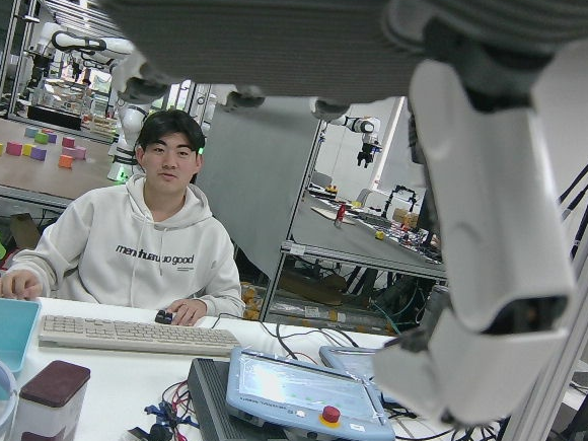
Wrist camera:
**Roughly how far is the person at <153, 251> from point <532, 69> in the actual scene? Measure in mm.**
1433

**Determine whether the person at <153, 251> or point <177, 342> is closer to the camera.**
point <177, 342>

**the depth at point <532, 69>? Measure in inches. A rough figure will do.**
3

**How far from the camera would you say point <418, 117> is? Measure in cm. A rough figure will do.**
9

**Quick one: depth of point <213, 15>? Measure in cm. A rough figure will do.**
9

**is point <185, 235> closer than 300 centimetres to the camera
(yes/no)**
Yes.

